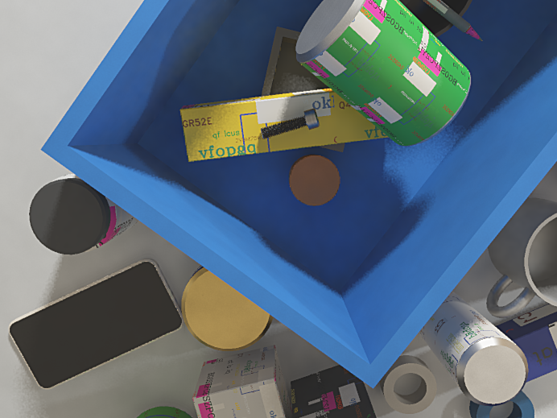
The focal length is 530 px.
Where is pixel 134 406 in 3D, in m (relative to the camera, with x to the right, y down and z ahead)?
(-0.143, 0.196, 0.529)

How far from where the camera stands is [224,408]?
451mm

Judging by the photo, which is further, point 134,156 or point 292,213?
point 292,213

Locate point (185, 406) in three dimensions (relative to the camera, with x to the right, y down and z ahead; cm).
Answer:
(-9.2, 19.6, 52.9)

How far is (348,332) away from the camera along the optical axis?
0.39m

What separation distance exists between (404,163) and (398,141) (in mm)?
104

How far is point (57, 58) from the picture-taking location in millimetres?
485

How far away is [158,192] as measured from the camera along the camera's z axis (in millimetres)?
378

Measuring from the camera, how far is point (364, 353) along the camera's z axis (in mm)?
363

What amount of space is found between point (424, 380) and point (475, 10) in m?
0.35

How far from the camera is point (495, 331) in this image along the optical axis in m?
0.40

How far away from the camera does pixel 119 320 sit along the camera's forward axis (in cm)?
50.9

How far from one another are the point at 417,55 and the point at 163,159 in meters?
0.25

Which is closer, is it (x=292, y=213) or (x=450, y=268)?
(x=450, y=268)

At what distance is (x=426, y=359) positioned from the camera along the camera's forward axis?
1.721 feet

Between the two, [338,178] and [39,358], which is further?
[39,358]

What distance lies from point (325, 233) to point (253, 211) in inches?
2.81
